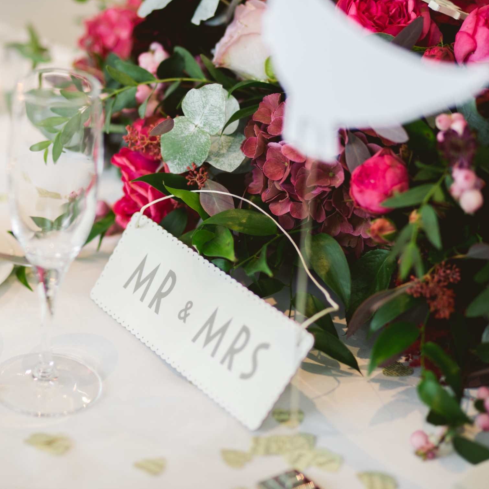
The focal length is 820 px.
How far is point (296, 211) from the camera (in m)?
0.549
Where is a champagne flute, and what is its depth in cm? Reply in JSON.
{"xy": [51, 224], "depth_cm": 47.2}
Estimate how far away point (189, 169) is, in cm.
58.5
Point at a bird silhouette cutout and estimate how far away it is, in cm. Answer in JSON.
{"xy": [350, 72], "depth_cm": 38.7}
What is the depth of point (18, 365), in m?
0.525
